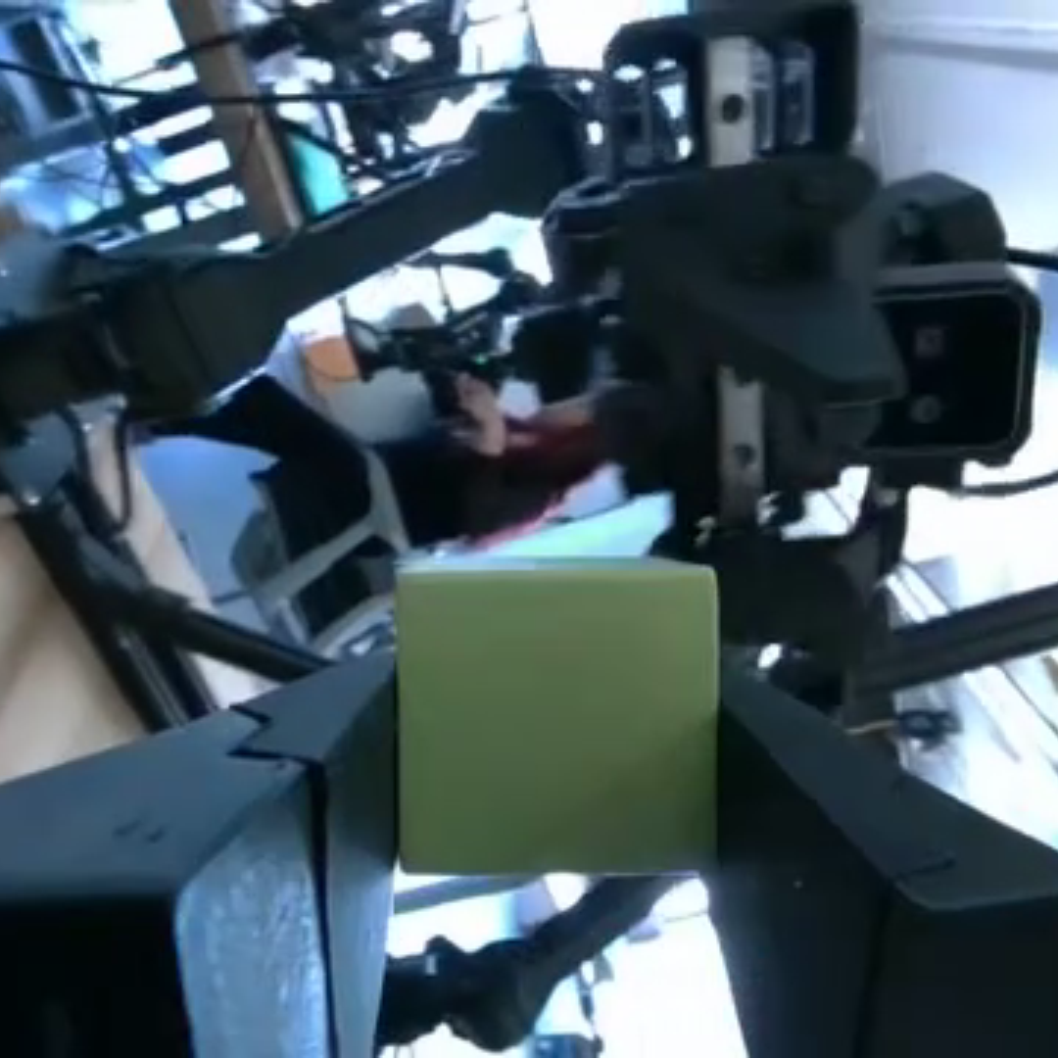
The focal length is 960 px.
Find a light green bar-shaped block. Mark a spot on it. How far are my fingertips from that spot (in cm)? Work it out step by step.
Where the fingertips would meet: pixel (538, 705), depth ≈ 11.0 cm
Light green bar-shaped block: pixel (553, 665), depth ≈ 9.4 cm
Forward = object depth - fingertip depth = 9.4 - 11.0 = -1.6 cm
Right of the fingertips ≈ 0.0 cm
Down from the fingertips ≈ -0.7 cm
Distance = sqrt(forward^2 + right^2 + down^2) = sqrt((-1.6)^2 + 0.0^2 + (-0.7)^2) = 1.7 cm
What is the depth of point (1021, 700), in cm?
385.6
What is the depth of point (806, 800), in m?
0.07
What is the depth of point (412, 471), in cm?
247.8
